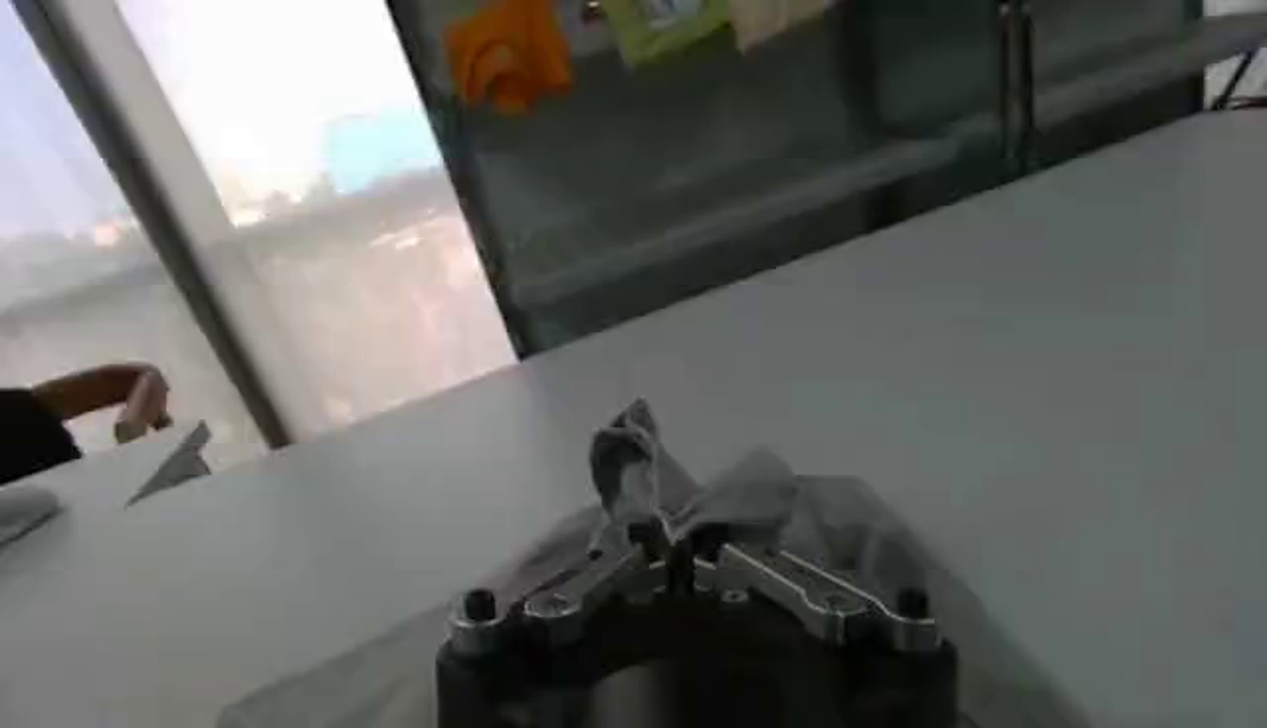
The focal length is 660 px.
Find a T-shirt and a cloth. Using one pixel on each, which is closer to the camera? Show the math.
T-shirt: pixel (36, 444), depth ≈ 137.9 cm
Cloth: pixel (507, 44), depth ≈ 99.5 cm
Comparison: 99.5 < 137.9
Closer: cloth
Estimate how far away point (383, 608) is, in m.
0.338
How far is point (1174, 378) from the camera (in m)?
0.326
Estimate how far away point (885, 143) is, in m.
1.393
